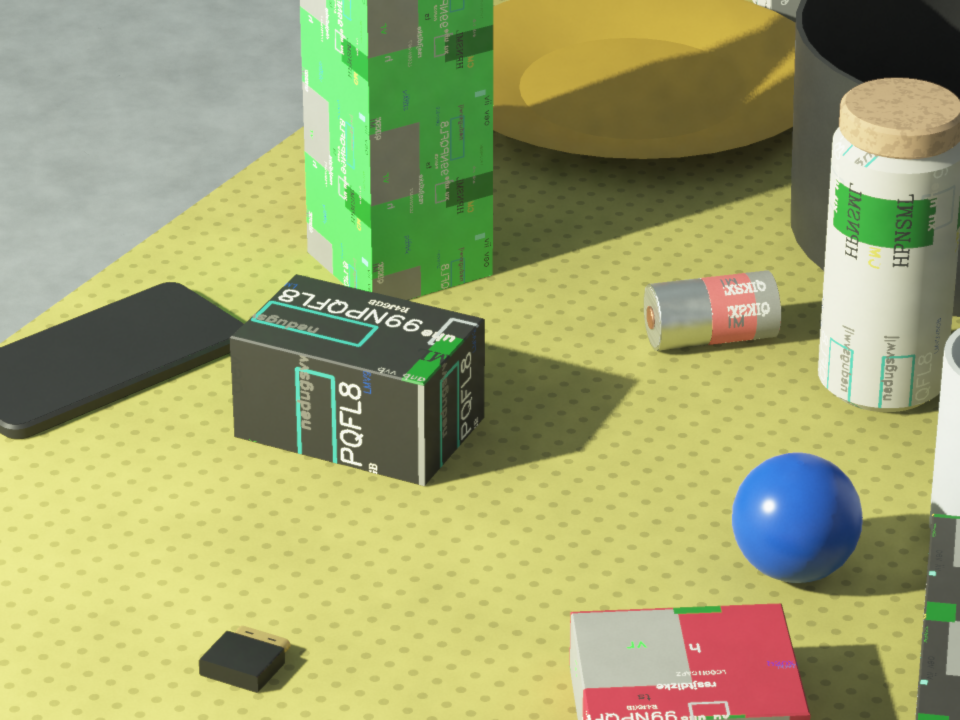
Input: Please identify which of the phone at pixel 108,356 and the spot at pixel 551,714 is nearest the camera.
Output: The spot at pixel 551,714.
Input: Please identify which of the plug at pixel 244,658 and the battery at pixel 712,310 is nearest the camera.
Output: The plug.
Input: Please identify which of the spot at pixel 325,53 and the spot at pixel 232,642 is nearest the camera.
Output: The spot at pixel 232,642.
